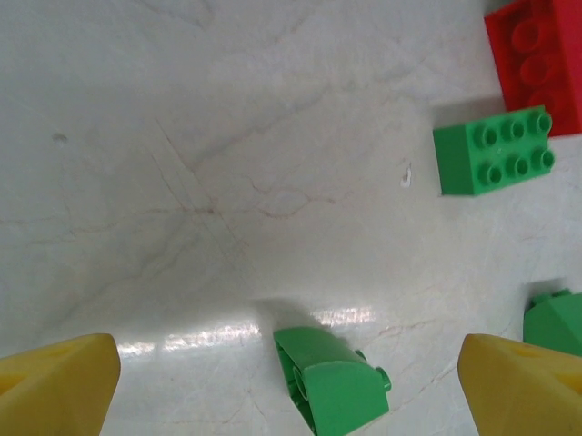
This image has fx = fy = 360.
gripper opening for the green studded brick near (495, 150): 31 mm
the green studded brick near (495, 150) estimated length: 51 mm
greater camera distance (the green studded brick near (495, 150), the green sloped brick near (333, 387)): the green studded brick
